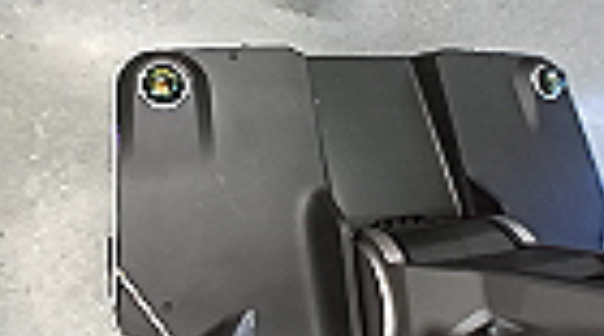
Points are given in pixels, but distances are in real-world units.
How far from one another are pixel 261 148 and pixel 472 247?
246 mm

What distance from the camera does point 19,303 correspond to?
638 mm

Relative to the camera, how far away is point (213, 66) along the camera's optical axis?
18.34 inches

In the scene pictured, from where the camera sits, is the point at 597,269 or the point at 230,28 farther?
the point at 230,28

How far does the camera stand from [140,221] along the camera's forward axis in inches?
16.10

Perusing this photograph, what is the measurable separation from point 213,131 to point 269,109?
0.234ft

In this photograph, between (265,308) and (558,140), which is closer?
(265,308)

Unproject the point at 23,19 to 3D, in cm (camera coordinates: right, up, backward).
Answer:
(-48.7, 26.1, -68.2)

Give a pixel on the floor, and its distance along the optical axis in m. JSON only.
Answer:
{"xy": [23, 178], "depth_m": 0.656}

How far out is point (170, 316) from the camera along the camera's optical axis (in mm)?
392

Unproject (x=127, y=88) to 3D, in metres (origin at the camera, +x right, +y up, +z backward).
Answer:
(-0.193, 0.088, -0.432)

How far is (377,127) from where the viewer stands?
0.54 meters

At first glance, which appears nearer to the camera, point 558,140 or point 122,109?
point 122,109

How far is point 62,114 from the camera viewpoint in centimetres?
67.9

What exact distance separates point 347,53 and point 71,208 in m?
0.60

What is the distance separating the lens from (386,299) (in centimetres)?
35.6

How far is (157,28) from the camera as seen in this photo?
733 millimetres

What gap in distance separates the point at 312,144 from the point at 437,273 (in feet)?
0.70
